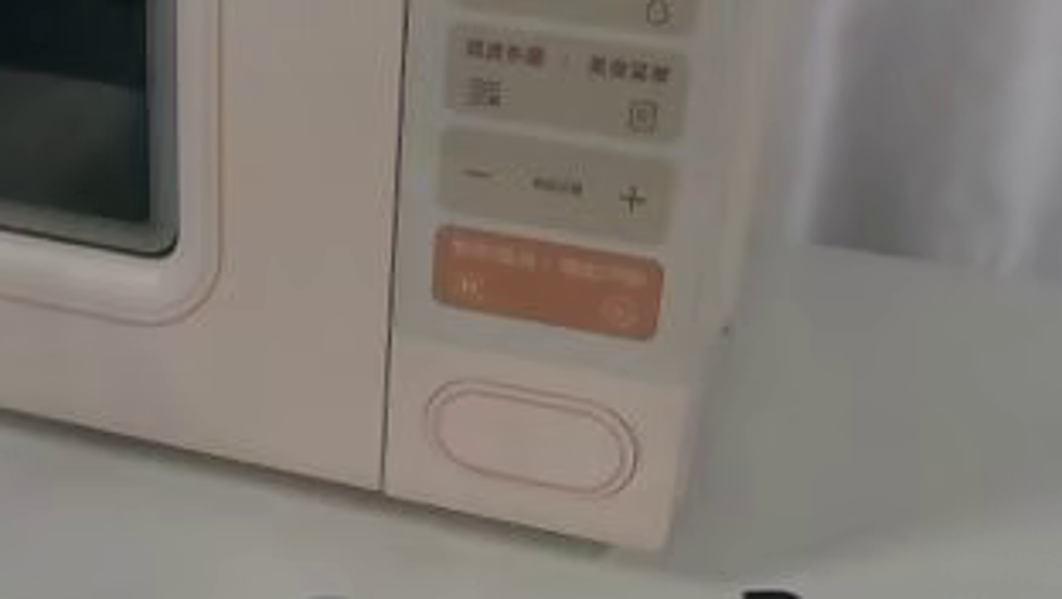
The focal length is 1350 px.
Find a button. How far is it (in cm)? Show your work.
Location: (539, 437)
Endpoints: (425, 418), (639, 457)
Apparent span = sqrt((639 - 425)**2 + (457 - 418)**2) = 218 px
Real span ~ 5.9 cm
Depth = focal length * real span / apparent span = 1350 * 5.9 / 218 = 36.5 cm
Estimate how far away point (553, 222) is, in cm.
33.5
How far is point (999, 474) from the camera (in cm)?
43.8
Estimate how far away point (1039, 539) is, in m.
0.407
